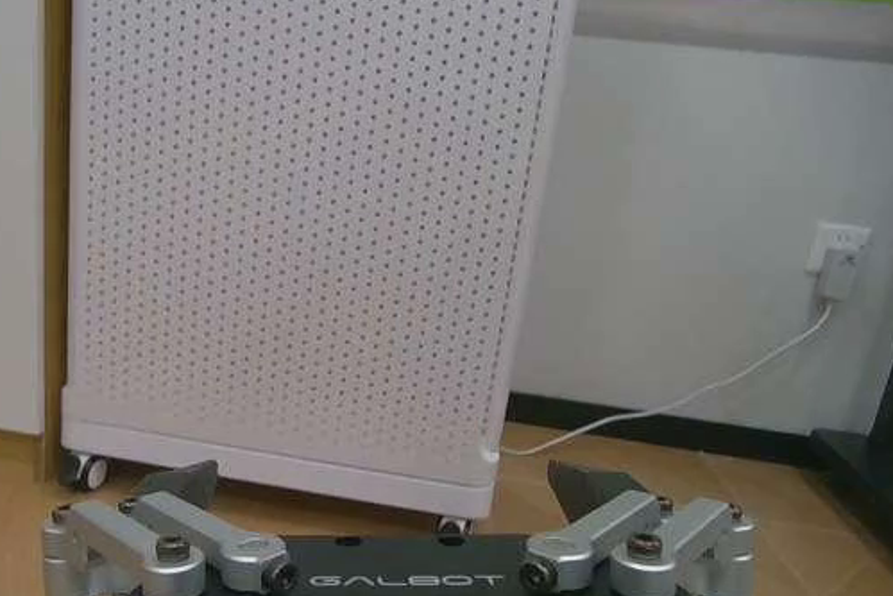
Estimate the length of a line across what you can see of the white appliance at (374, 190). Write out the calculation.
Real size ≈ 54.2 cm
Edges: (72, 183), (539, 195)
Apparent size = sqrt((539 - 72)^2 + (195 - 183)^2) = 467 px
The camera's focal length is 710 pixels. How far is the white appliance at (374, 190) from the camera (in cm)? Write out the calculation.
Distance from the camera = focal length * real size / apparent size = 710 * 54.2 / 467 = 82.4 cm
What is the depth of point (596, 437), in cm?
130.9
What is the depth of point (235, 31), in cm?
77.1
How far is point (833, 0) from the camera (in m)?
1.097
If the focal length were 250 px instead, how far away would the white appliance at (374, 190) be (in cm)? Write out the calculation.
Distance from the camera = focal length * real size / apparent size = 250 * 54.2 / 467 = 29.0 cm
